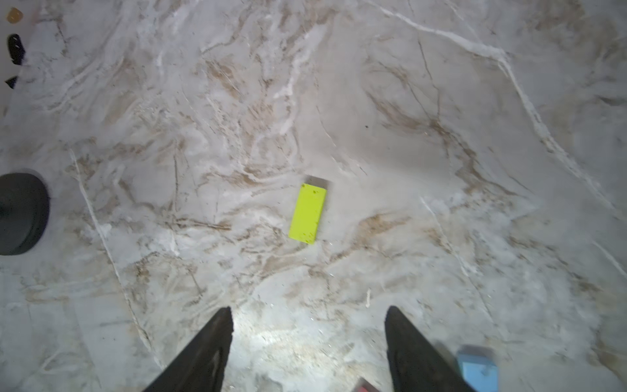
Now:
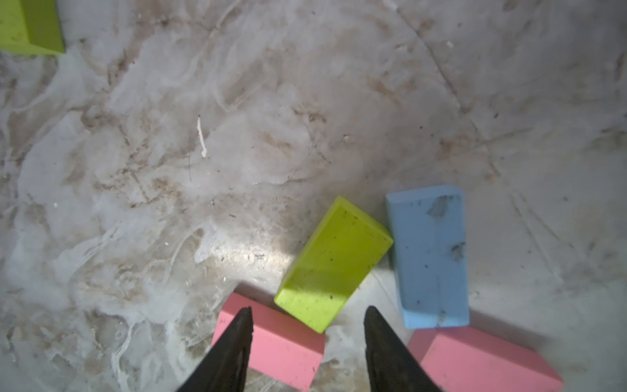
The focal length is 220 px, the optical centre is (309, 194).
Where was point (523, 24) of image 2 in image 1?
[519, 298]
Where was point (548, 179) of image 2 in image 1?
[535, 369]
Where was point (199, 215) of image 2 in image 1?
[354, 335]
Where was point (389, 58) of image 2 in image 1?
[463, 293]
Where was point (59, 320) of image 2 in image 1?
[235, 375]
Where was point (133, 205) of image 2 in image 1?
[319, 319]
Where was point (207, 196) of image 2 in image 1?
[362, 327]
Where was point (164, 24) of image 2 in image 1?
[366, 248]
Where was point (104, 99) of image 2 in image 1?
[325, 266]
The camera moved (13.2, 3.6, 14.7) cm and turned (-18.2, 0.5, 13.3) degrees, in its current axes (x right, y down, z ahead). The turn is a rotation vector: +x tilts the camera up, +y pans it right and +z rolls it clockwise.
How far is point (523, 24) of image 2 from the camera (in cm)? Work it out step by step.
Same point in image 1: (519, 298)
Lens distortion: small, but non-square pixels can throw off triangulation
Estimated depth ≈ 8.5 cm
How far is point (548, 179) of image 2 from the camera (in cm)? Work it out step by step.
Same point in image 1: (535, 369)
Lens distortion: small, but non-square pixels can throw off triangulation
Estimated depth ≈ 9.6 cm
